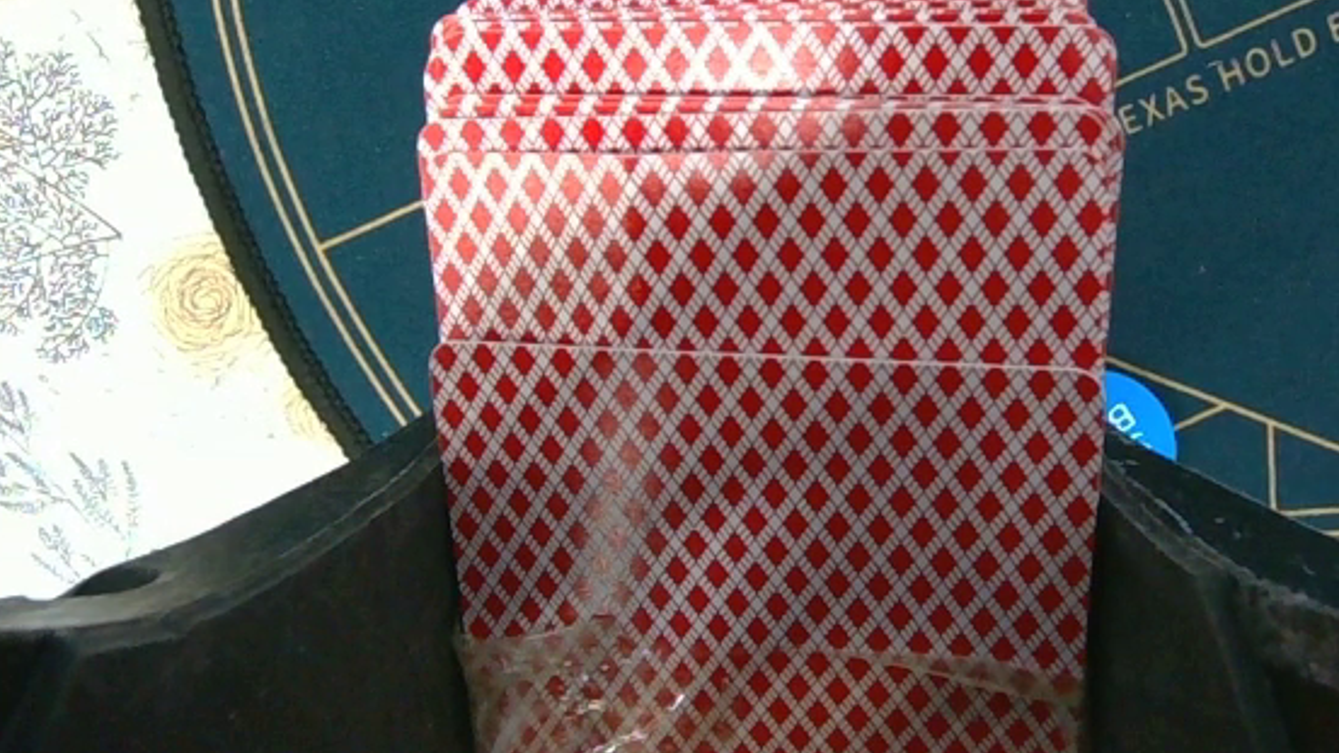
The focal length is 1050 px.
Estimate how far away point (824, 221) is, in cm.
9.4
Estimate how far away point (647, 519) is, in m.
0.10
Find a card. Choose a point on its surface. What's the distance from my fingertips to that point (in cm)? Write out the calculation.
Where the fingertips would meet: pixel (762, 388), depth ≈ 14.9 cm
Card: pixel (797, 253), depth ≈ 9.5 cm
Ahead = object depth - fingertip depth = 9.5 - 14.9 = -5.4 cm
Right of the fingertips ≈ 0.3 cm
Down from the fingertips ≈ -1.9 cm
Straight-line distance = sqrt(ahead^2 + right^2 + down^2) = sqrt((-5.4)^2 + 0.3^2 + (-1.9)^2) = 5.7 cm
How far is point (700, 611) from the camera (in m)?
0.10
